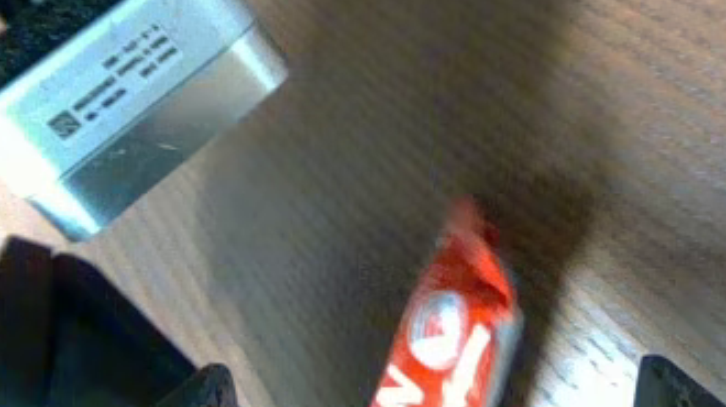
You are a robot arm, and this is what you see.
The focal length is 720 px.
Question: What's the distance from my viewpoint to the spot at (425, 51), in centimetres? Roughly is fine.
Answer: 16 centimetres.

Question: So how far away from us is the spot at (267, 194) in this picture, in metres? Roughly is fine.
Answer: 0.19 metres.

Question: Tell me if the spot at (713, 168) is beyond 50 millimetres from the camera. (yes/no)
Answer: Yes.

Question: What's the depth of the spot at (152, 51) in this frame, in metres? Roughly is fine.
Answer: 0.10 metres.

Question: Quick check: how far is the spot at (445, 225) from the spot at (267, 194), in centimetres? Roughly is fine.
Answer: 6 centimetres.

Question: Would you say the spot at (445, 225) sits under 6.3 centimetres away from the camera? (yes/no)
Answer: No.

